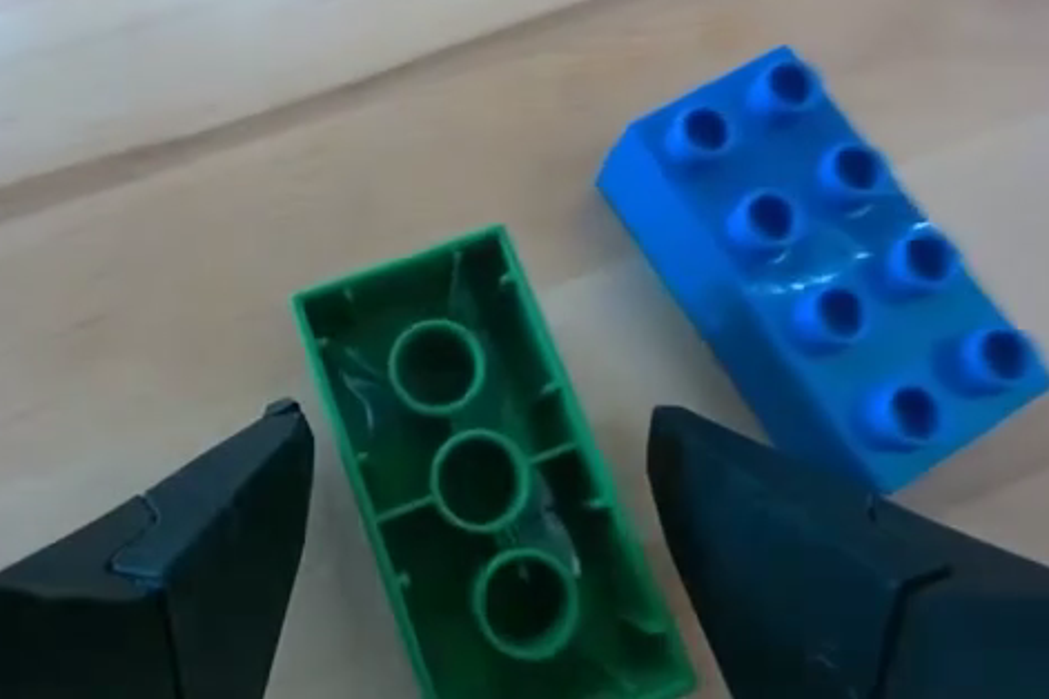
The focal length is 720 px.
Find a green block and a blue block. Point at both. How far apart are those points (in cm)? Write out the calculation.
Green block: pixel (488, 470), depth ~ 9.8 cm
Blue block: pixel (825, 270), depth ~ 10.2 cm
Gap in the image plane ~ 5.6 cm
Depth gap = 10.2 - 9.8 = 0.4 cm
Distance = sqrt(gap in the image plane**2 + depth gap**2) = sqrt(5.6**2 + 0.4**2) = 5.6 cm
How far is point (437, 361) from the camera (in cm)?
10.4
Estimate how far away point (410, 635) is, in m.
0.090
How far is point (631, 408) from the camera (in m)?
0.117
